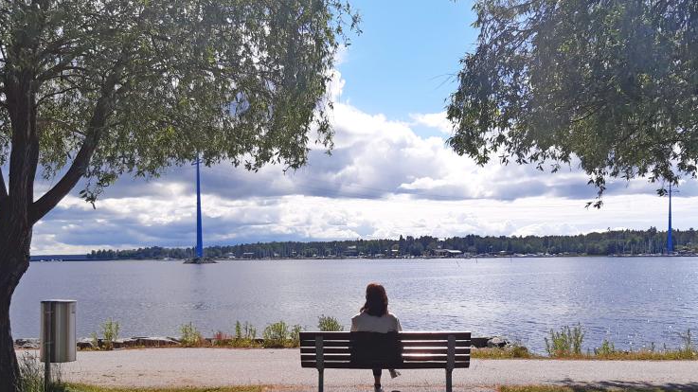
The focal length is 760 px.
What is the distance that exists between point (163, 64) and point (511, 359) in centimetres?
813

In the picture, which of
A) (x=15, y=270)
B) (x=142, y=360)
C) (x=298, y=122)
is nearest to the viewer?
(x=15, y=270)

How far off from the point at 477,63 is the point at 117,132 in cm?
519

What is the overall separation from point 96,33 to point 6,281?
3.01 m

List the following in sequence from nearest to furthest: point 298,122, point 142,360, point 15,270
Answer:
point 15,270
point 298,122
point 142,360

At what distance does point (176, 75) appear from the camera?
8.93 m

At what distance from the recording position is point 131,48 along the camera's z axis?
8411mm

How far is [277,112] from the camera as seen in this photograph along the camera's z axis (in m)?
10.3

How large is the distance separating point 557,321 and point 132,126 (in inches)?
1111

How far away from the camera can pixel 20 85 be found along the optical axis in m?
8.69

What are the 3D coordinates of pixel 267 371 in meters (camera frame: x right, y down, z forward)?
(-1.27, 2.73, 11.87)

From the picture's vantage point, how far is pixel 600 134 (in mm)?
10674

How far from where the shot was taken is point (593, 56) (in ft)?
33.0

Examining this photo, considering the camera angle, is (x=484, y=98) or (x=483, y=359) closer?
(x=484, y=98)

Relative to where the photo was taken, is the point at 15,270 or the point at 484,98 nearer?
the point at 15,270

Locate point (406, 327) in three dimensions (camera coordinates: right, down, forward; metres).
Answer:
(2.32, 5.30, 31.09)

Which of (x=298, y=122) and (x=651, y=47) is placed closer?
(x=651, y=47)

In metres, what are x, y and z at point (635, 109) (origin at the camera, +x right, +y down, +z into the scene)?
(3.54, -1.07, 9.61)

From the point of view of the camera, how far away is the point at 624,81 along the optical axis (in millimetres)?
9387

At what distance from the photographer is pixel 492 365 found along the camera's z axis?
12.6m

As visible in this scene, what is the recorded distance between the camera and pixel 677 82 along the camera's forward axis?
941cm

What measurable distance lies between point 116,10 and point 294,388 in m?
5.30

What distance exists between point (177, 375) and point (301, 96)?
4.85 meters
